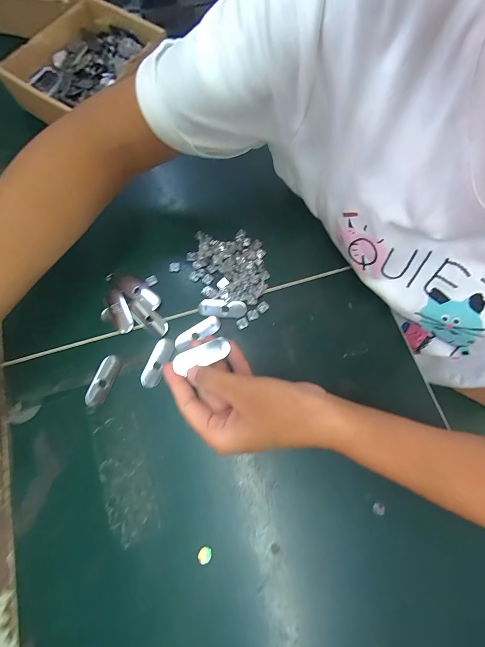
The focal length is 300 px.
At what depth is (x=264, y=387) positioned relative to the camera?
22.3 centimetres

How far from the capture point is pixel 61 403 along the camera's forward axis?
294mm

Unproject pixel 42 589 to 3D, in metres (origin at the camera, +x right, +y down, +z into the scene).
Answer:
(-0.166, 0.220, 0.252)

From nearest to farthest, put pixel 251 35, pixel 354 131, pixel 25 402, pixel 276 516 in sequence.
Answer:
pixel 251 35, pixel 354 131, pixel 276 516, pixel 25 402

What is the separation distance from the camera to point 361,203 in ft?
0.812

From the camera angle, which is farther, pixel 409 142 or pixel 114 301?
pixel 114 301

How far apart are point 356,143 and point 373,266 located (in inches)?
4.27

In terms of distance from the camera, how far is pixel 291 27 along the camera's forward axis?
0.181 m

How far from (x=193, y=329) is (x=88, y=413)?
12.7 cm

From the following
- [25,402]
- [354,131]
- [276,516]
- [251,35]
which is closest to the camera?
[251,35]

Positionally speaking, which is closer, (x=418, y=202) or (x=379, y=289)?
(x=418, y=202)

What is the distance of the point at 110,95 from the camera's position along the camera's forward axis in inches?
10.32

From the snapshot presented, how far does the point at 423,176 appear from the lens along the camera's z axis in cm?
20.6

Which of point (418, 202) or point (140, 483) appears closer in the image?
point (418, 202)

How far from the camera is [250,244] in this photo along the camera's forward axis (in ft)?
1.129

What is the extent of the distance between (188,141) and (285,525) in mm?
338

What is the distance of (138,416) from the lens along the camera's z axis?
0.290 m

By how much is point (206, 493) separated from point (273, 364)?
0.132 m

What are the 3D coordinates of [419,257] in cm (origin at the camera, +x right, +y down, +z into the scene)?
(15.3, -5.7, 26.3)

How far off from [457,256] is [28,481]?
1.360 ft

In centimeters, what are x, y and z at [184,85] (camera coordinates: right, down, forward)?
(-4.3, -17.4, 22.3)

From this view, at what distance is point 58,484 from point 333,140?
0.371 m

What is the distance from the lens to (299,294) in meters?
0.330
